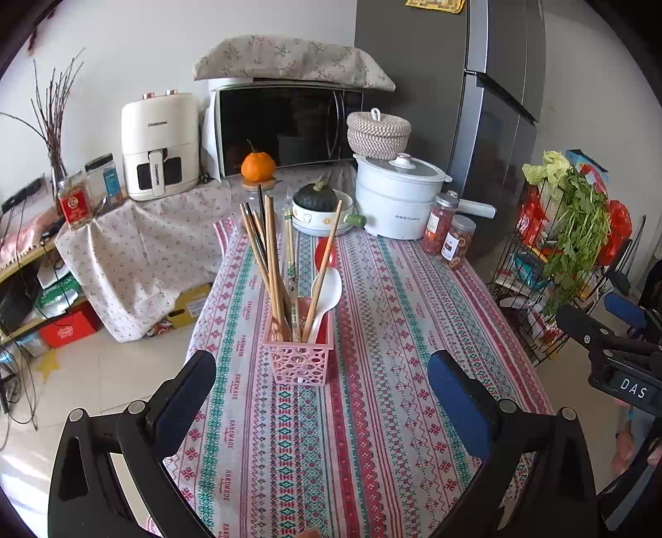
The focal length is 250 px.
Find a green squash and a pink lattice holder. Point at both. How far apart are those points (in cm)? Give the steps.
Green squash: pixel (313, 197), depth ≈ 57.7 cm
Pink lattice holder: pixel (297, 363), depth ≈ 29.3 cm
Gap across the image ≈ 29.4 cm
Depth gap = 57.7 − 29.3 = 28.4 cm
Straight-line distance = √(gap across the image² + depth gap²) = √(29.4² + 28.4²) = 40.9 cm
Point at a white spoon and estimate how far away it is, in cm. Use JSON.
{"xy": [332, 286], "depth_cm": 29.8}
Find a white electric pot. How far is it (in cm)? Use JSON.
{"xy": [396, 191], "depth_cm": 53.5}
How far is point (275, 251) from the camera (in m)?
0.275
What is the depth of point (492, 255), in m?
1.233
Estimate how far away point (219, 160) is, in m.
0.586
